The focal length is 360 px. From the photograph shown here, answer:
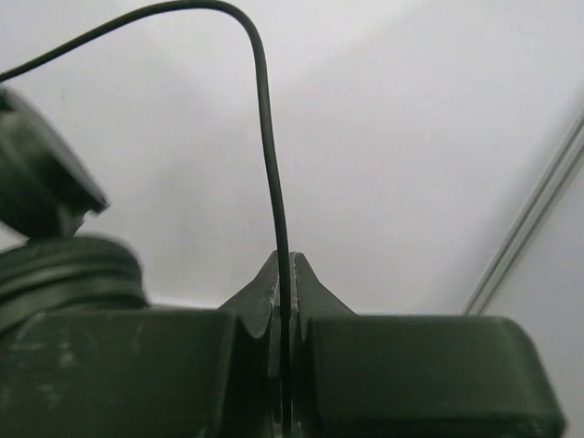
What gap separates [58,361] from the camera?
0.106 ft

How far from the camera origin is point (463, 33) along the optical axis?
0.512m

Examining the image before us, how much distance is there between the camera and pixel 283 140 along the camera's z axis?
1.912ft

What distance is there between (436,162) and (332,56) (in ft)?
0.822

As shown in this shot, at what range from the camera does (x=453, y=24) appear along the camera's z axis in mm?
505

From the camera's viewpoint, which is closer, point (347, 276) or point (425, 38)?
point (425, 38)

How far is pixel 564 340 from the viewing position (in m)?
0.568

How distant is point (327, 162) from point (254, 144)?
4.89 inches

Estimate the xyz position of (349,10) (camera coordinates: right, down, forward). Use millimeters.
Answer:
(80, -287, 493)

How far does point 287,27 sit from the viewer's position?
0.501m

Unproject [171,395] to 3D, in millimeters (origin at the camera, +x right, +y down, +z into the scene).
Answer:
(-10, 15, 30)

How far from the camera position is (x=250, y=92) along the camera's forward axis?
21.39 inches

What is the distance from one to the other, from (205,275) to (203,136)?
279 millimetres

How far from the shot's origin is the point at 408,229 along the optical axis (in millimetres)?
680

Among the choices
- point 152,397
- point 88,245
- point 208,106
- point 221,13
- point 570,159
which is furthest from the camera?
point 570,159

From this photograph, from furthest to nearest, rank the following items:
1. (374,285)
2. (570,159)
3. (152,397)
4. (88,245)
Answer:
(374,285) → (570,159) → (88,245) → (152,397)

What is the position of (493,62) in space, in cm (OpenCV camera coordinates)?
(30.1, -23.4, 53.4)

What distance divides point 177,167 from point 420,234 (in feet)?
1.497

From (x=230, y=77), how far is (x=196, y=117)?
8.0 centimetres

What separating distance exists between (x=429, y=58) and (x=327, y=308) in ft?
1.794

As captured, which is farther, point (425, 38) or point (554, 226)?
point (554, 226)

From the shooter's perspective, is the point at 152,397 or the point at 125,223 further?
the point at 125,223

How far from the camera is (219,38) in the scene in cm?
50.5
